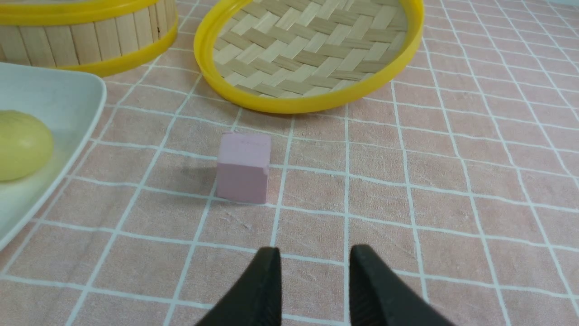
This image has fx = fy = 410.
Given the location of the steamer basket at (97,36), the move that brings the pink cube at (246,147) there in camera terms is 5.5 in to the left, 4.0 in up and 3.2 in forward.
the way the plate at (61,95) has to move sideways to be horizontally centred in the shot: right.
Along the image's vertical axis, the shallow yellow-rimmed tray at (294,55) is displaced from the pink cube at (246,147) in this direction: up.
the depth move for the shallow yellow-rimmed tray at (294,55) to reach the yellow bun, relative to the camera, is closer
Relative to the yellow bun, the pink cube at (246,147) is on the right in the image.
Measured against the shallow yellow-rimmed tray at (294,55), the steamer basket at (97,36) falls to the left in the image.
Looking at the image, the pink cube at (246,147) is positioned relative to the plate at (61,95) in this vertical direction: down.
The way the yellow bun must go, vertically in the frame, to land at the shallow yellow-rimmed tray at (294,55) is up.
